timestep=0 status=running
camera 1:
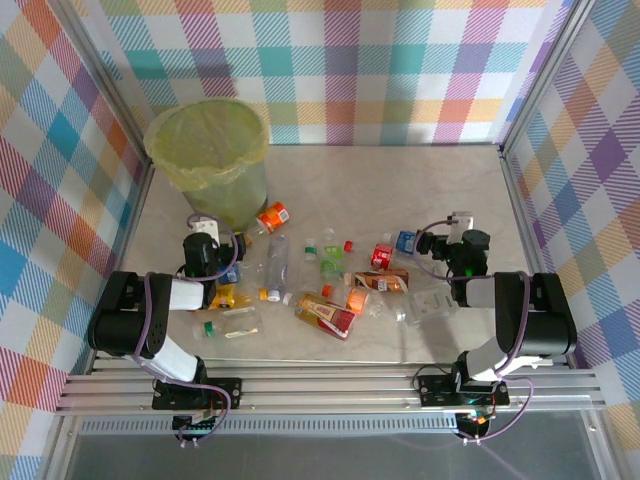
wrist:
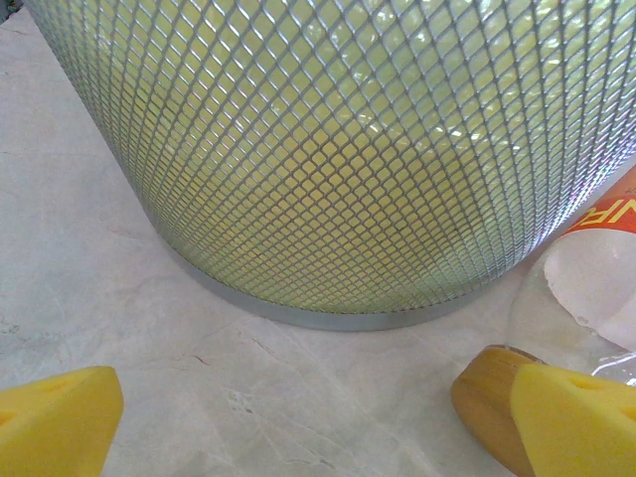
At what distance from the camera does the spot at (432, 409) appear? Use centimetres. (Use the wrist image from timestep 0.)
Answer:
14.2 cm
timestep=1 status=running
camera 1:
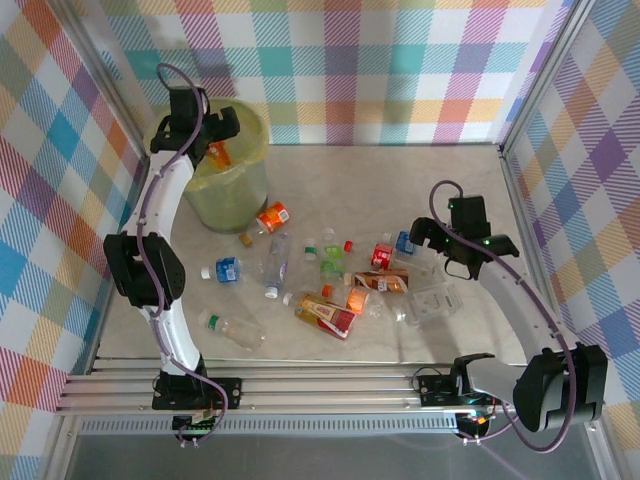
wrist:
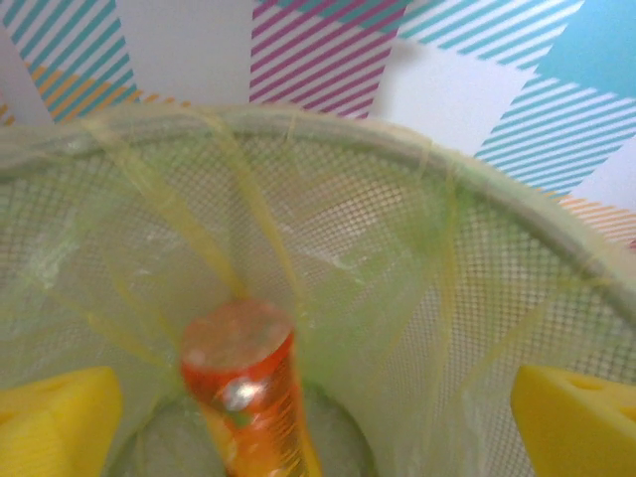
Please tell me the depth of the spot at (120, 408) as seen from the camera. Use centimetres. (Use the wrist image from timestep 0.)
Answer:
9.4 cm
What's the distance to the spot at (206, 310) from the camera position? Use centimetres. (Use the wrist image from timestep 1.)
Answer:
22.7 cm
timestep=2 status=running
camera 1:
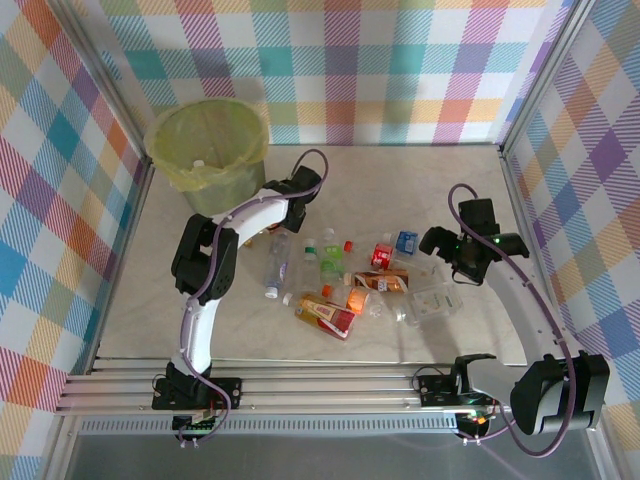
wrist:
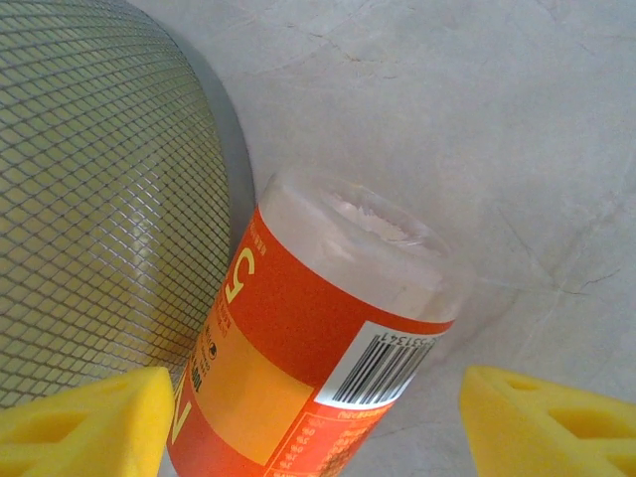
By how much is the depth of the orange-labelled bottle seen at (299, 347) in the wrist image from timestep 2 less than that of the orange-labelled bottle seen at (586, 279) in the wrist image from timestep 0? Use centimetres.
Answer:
6.5 cm
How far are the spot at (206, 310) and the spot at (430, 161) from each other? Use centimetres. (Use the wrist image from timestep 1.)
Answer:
15.3 cm
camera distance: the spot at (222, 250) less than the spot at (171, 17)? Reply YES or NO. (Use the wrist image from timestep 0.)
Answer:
NO
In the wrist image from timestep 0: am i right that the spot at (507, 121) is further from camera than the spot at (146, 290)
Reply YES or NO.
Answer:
NO
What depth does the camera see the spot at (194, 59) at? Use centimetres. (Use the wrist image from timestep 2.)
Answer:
16.3 cm
